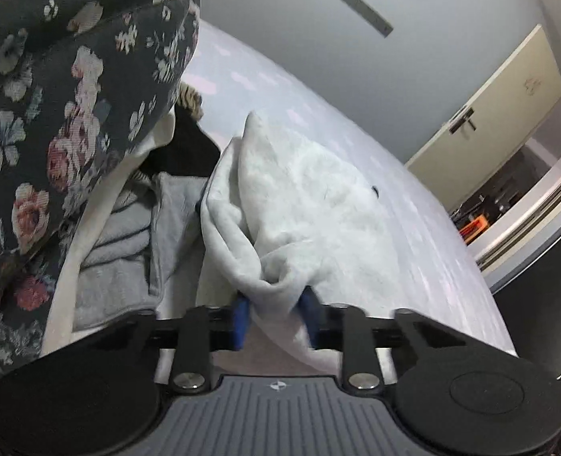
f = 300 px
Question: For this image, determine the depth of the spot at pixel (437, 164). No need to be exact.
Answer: ~79 inches

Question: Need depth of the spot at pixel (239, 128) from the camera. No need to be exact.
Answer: ~17 inches

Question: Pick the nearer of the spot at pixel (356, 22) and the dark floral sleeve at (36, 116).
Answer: the dark floral sleeve at (36, 116)

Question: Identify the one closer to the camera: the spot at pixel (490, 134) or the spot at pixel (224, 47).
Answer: the spot at pixel (224, 47)

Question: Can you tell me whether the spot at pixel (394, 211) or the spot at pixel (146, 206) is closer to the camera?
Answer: the spot at pixel (146, 206)

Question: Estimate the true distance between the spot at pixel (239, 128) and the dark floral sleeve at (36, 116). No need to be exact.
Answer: ~15 inches

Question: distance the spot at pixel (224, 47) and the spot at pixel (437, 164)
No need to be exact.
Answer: ~74 inches

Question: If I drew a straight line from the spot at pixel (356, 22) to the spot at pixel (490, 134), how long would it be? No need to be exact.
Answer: ~52 inches

